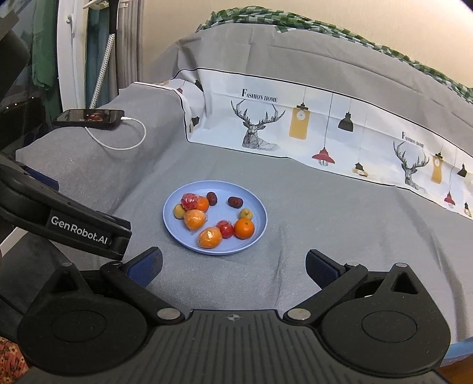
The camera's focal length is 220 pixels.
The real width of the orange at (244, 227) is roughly 3.7 centimetres.
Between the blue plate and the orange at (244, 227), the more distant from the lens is the blue plate.
